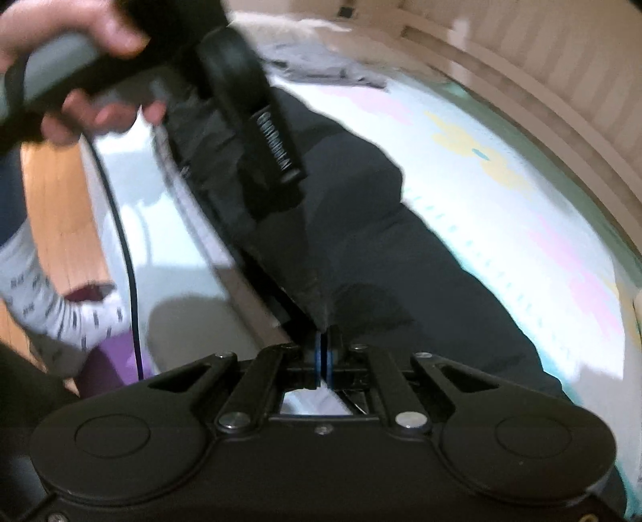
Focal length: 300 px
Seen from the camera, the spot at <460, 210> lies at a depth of 381 millimeters.
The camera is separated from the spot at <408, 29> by 1061 millimeters.
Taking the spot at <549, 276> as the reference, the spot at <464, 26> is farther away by 535 millimeters.
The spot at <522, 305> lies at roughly 296 millimeters from the camera.
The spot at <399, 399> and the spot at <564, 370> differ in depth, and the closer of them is the spot at <399, 399>.
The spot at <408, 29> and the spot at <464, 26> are 284 millimeters apart.
